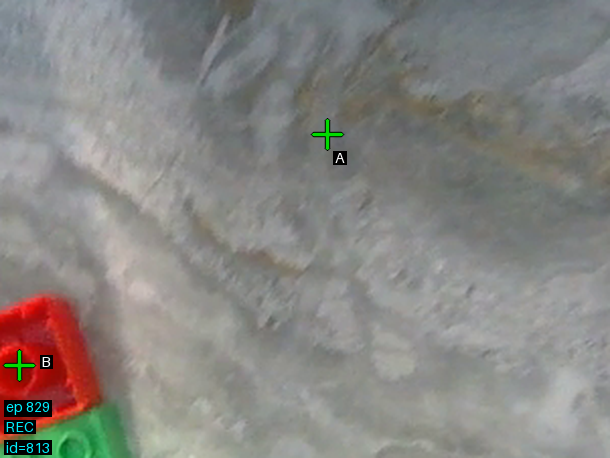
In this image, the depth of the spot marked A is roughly 0.23 meters.
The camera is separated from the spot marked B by 0.21 meters.
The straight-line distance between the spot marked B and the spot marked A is 0.11 meters.
